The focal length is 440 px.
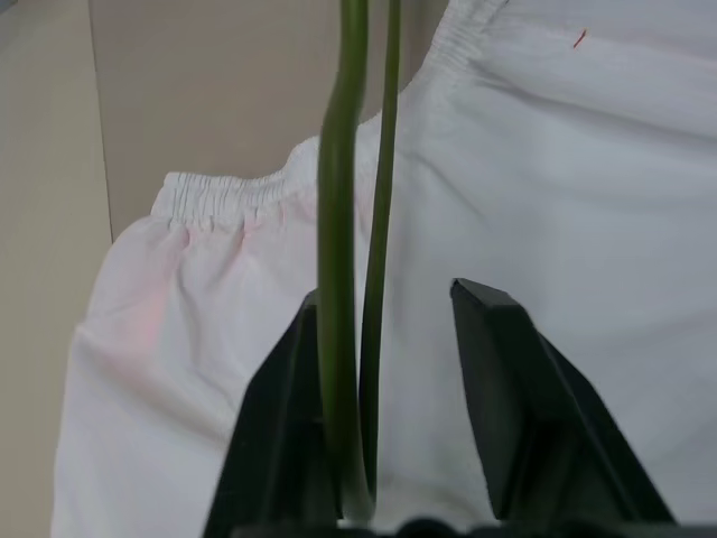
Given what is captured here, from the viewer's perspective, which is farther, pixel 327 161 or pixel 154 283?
pixel 154 283

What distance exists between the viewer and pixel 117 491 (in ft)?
0.72

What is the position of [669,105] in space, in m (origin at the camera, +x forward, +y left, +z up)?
(0.173, -0.124, 0.065)

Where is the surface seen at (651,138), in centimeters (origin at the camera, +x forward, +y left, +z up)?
(17.6, -11.8, 5.3)

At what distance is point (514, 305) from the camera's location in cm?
8.4

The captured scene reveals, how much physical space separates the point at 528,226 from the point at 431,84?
91mm

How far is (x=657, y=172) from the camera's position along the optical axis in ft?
0.57

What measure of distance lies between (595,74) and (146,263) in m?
0.23

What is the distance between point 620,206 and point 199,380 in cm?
19.9

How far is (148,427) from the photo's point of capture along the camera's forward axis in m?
0.22

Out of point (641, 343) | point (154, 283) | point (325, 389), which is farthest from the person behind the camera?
point (154, 283)

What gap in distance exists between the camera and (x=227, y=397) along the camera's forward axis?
0.673 feet

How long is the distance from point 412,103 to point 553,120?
7.0cm

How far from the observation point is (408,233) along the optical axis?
0.661 feet

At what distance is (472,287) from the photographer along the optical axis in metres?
0.11

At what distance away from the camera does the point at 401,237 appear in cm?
20.2

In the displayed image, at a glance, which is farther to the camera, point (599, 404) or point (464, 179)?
point (464, 179)

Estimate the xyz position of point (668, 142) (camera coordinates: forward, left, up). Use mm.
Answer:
(173, -123, 50)

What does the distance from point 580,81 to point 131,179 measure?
0.936ft

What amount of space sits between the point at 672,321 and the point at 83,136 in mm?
411

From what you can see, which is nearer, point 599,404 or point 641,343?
point 599,404

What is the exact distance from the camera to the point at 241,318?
0.21 m

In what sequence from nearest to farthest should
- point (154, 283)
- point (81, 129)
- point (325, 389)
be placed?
point (325, 389) → point (154, 283) → point (81, 129)
